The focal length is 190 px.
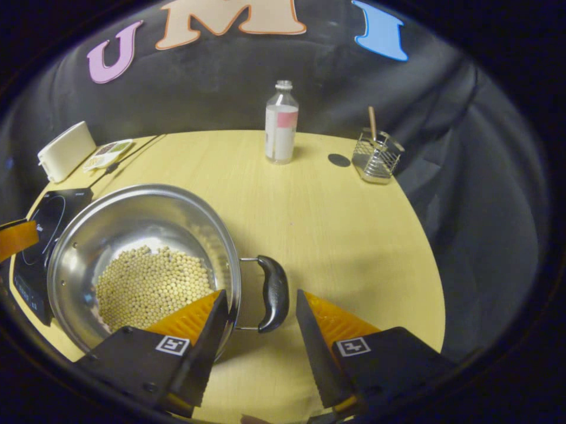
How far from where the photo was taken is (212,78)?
1.132 feet

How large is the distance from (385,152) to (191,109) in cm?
51.0

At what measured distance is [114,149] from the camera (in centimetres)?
37.9

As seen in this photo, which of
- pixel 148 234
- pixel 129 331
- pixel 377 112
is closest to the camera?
pixel 129 331

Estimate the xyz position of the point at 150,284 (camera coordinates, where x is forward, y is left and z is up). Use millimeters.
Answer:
(189, 173, -109)

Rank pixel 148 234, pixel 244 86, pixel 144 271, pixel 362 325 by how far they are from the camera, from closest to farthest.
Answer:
1. pixel 362 325
2. pixel 144 271
3. pixel 148 234
4. pixel 244 86

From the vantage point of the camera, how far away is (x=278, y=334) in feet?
0.586

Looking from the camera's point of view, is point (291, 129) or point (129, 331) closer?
point (129, 331)

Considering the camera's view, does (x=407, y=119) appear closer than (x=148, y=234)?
No

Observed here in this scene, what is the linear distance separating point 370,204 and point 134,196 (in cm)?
39.5

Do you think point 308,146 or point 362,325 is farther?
point 308,146

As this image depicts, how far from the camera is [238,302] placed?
134mm

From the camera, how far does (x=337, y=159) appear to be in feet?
1.429

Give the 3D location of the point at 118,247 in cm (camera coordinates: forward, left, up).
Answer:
(20.5, 25.1, -6.0)

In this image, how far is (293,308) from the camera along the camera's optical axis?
7.98 inches

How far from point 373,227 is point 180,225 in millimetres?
305

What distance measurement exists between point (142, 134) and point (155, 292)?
57.9 centimetres

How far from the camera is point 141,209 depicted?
209mm

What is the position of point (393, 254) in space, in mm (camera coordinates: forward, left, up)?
(271, -186, -77)

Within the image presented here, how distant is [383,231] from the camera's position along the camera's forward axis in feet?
0.989

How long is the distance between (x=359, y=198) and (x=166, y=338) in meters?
0.370

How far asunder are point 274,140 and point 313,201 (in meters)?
0.158

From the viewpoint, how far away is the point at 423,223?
648mm
